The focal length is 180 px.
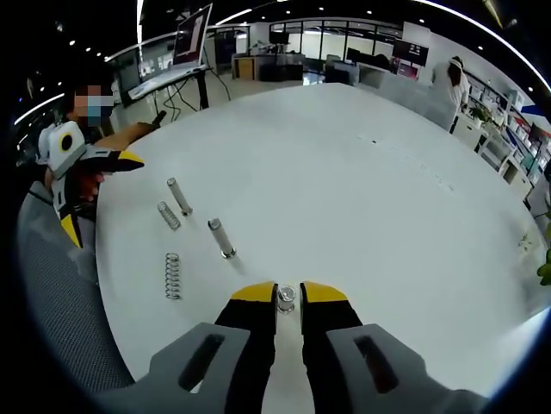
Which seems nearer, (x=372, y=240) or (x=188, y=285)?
(x=188, y=285)

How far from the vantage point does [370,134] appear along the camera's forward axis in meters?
0.409

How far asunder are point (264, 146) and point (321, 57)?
4980mm

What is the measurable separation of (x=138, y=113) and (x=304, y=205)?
12.575ft

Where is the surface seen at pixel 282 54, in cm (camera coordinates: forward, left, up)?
(332.2, -1.9, 363.3)

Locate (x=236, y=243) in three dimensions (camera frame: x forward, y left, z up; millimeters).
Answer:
(203, 53, -44)

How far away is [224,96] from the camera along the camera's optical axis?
2698 millimetres

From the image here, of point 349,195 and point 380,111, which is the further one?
point 380,111

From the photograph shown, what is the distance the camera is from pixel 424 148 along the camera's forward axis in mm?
394

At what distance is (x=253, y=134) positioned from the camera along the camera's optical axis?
0.378 m

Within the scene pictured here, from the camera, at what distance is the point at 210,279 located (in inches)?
6.80

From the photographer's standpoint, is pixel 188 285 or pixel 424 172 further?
pixel 424 172

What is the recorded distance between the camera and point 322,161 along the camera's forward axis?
12.27 inches

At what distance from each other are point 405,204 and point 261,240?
0.228m

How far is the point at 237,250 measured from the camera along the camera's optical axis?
0.197 metres

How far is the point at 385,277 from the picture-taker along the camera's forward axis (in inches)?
6.74

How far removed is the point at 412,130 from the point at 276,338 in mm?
692
